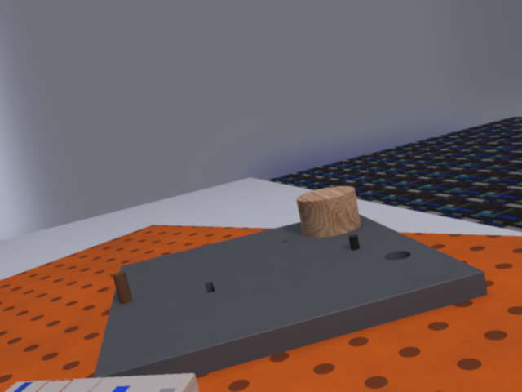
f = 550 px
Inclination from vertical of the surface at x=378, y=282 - 90 deg
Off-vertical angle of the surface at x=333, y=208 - 0 deg
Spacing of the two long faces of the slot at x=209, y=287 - 5 millimeters
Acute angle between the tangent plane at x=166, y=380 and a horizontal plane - 0 deg
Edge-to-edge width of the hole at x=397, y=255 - 16 millimeters
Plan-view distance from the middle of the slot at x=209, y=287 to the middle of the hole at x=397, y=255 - 121 millimeters
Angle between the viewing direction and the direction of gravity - 80 deg
